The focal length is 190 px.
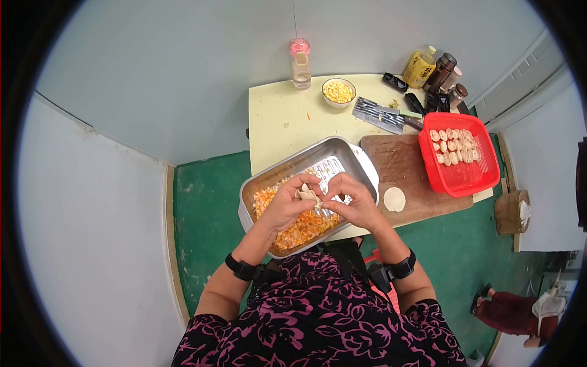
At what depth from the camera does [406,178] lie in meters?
0.53

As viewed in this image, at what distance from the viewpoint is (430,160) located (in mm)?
473

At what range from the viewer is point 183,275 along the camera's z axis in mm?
1149

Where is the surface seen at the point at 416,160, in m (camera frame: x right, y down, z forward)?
(0.367, -0.080, 0.544)

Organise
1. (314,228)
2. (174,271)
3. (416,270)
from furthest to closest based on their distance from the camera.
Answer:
(174,271)
(314,228)
(416,270)

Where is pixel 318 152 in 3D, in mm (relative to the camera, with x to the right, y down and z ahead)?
(38, -99, 560)

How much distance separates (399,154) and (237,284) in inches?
22.62

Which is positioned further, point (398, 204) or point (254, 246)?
point (398, 204)

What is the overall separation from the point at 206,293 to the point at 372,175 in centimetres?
49.3

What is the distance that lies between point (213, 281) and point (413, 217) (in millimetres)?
559

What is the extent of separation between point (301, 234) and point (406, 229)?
1.04 m

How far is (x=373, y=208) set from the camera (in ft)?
0.97

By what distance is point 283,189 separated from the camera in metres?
0.32

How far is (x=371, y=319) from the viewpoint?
0.18 metres

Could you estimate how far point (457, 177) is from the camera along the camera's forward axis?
51.8cm

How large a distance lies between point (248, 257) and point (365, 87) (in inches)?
27.02

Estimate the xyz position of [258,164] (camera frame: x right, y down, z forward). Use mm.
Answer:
(-149, -64, 582)

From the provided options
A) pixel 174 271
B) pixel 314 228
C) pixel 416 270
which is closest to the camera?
pixel 416 270

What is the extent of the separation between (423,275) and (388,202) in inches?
10.48

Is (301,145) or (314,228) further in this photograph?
(301,145)

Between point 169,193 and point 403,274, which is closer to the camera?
point 403,274

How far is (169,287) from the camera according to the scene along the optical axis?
38.27 inches

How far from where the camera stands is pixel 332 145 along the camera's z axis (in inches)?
21.86
